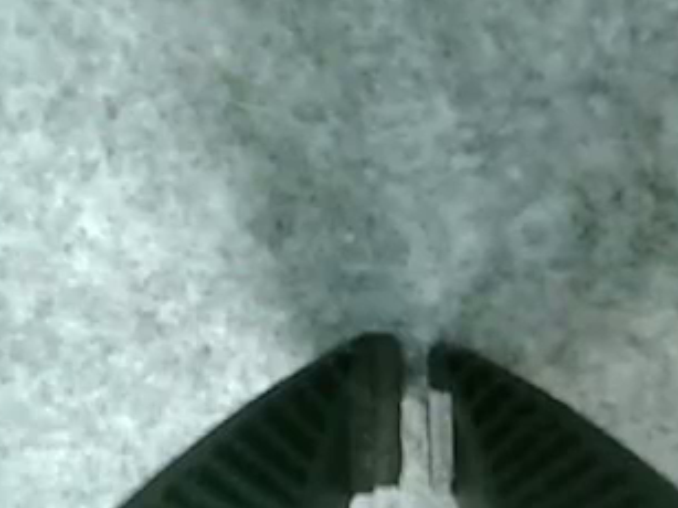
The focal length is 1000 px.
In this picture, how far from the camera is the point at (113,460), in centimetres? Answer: The point at (113,460) is at a depth of 15.9 centimetres.
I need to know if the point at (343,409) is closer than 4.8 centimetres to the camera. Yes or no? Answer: no
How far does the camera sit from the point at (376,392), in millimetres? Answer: From the lens, the point at (376,392) is about 126 millimetres away.
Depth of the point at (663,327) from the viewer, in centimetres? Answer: The camera sees the point at (663,327) at a depth of 14.2 centimetres.
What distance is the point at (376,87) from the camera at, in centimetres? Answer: The point at (376,87) appears at a camera distance of 13.3 centimetres.
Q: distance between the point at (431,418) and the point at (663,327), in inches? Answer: The actual distance between the point at (431,418) and the point at (663,327) is close to 1.4 inches.
